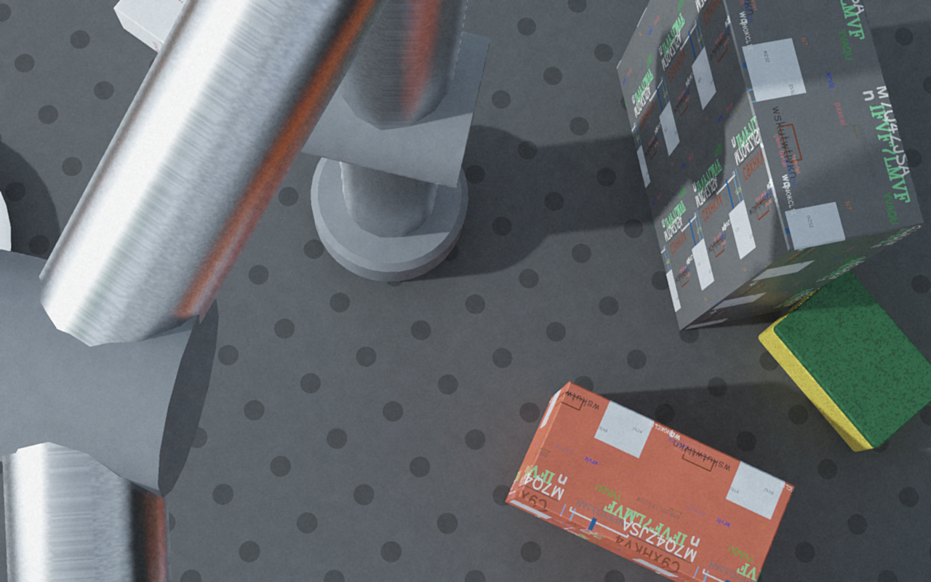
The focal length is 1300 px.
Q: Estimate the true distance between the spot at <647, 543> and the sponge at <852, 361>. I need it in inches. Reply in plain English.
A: About 6.5 in apart.
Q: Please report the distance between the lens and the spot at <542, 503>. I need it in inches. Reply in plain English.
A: Around 26.0 in.
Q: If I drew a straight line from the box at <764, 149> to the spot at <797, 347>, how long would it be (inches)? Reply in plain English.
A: Close to 7.6 in.
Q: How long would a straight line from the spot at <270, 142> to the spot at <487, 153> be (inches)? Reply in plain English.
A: Estimated: 15.7 in.
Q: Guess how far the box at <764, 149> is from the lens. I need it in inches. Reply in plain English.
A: About 22.2 in from the camera.
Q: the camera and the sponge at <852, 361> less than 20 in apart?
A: No
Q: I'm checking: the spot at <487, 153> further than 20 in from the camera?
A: Yes
